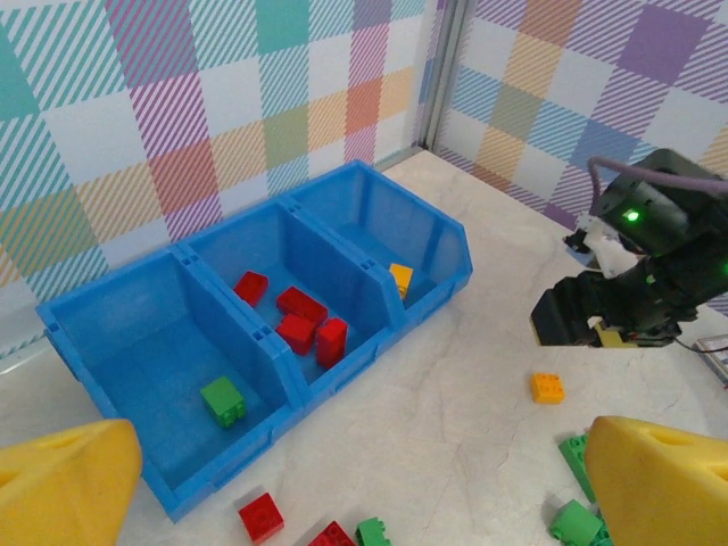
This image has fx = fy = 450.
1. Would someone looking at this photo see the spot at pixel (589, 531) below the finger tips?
yes
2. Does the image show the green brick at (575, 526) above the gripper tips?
no
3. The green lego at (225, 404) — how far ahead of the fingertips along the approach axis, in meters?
0.297
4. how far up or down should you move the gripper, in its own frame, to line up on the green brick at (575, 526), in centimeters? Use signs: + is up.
-33.6
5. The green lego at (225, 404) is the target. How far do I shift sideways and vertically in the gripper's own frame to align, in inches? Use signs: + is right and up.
-5.5, -10.2
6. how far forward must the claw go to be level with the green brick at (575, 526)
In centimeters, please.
21.0
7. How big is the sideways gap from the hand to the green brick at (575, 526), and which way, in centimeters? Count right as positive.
21.1
